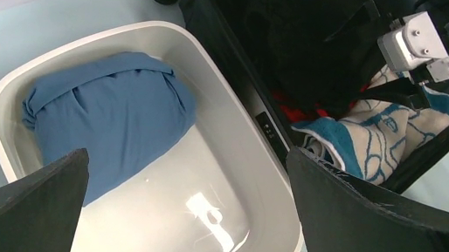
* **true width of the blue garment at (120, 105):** 18 centimetres
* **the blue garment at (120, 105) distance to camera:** 38 centimetres
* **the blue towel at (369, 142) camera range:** 45 centimetres
